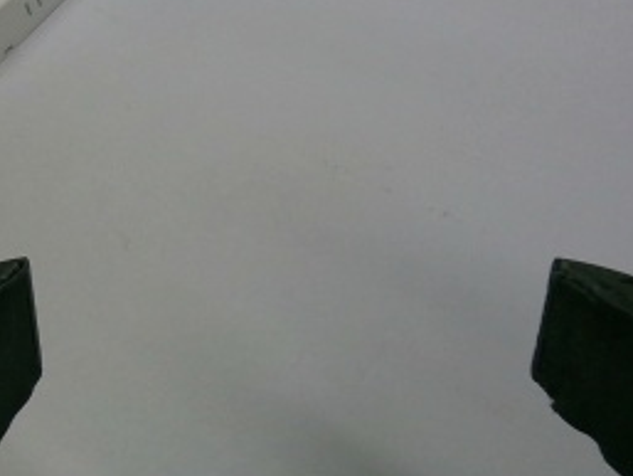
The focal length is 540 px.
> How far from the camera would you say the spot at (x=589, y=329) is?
0.086 metres
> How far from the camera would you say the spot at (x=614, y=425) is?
0.083 metres
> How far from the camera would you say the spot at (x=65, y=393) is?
0.149 metres
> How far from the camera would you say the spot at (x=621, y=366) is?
0.081 metres
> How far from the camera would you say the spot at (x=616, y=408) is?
0.082 metres
